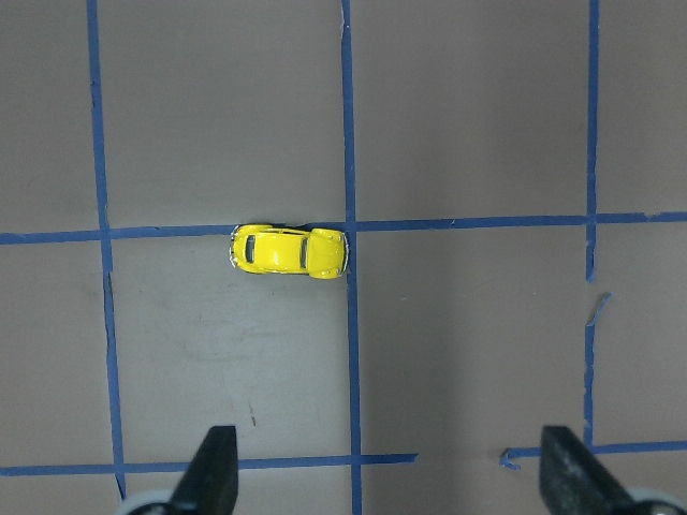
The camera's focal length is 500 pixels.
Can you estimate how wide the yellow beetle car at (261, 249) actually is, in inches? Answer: 1.6 inches
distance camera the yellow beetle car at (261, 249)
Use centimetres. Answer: 45.8 centimetres
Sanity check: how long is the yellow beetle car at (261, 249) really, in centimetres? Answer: 11.2 centimetres
